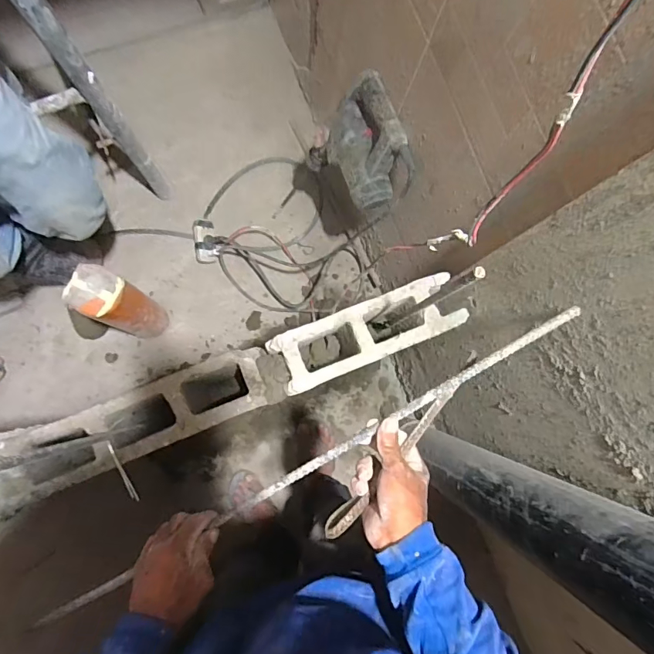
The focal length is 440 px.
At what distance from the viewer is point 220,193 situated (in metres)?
1.353

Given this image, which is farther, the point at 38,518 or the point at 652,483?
the point at 38,518

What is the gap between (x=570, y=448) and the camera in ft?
1.894

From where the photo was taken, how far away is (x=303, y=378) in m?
0.678

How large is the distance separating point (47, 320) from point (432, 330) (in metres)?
1.129

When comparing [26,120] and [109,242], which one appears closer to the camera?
[26,120]

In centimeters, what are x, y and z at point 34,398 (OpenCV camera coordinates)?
(-82.3, 20.2, 124.7)

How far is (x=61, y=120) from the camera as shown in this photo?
127.3 centimetres

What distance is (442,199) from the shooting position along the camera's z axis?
30.29 inches

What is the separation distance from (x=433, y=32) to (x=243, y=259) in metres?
0.823

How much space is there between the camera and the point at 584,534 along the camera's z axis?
43.7 cm

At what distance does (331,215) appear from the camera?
4.512ft

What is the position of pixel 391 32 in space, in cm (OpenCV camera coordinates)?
(10.6, -48.3, 72.7)

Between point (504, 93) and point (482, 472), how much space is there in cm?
52.2

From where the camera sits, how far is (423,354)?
1031mm

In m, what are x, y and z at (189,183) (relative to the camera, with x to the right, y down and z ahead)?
(-0.412, -0.430, 1.328)

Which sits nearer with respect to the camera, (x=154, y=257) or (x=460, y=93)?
(x=460, y=93)

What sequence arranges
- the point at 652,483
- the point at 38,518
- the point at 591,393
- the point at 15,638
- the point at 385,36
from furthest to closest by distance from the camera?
1. the point at 385,36
2. the point at 38,518
3. the point at 15,638
4. the point at 591,393
5. the point at 652,483

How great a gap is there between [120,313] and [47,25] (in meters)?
0.517

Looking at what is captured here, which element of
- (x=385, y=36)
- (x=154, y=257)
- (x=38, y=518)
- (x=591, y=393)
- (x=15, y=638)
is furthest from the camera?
(x=154, y=257)

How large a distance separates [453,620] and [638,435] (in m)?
0.264

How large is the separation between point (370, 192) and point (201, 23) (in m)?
1.019

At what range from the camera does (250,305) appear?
52.11 inches
